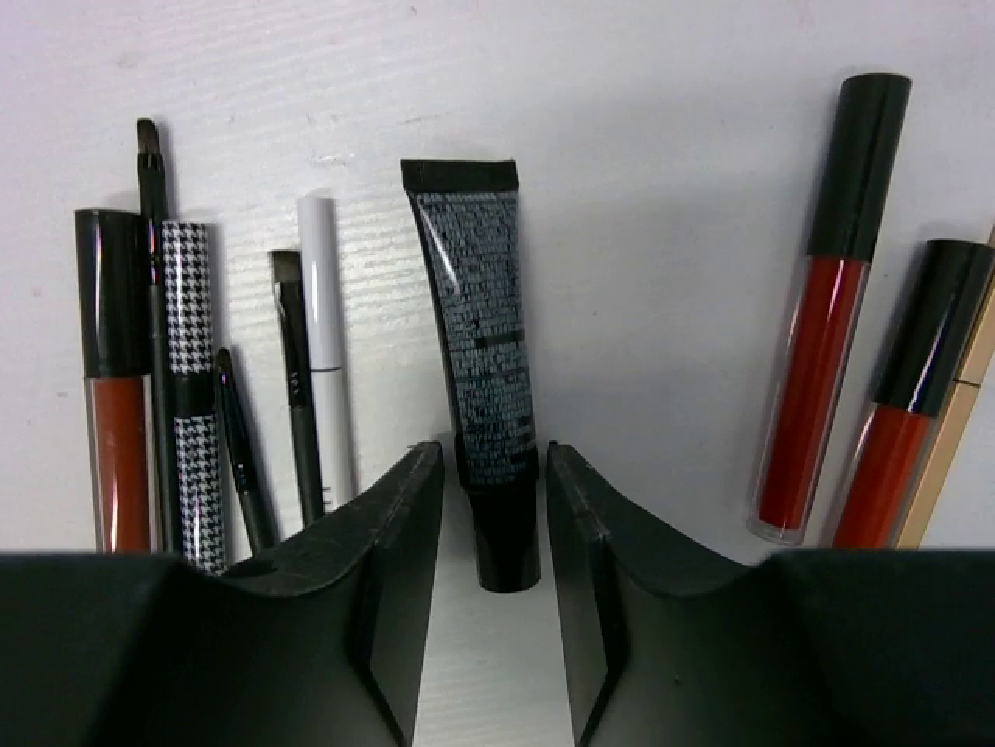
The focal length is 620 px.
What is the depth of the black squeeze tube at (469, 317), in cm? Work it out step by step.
True size ≈ 9.7 cm
Endpoints: (458, 161), (489, 590)
Size in pixels = sqrt((489 - 458)^2 + (590 - 161)^2) = 430 px
Distance from the camera = focal length * true size / size in pixels = 620 * 9.7 / 430 = 14.0 cm
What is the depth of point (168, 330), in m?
0.142
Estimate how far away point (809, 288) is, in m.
0.134
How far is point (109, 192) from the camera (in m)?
0.144
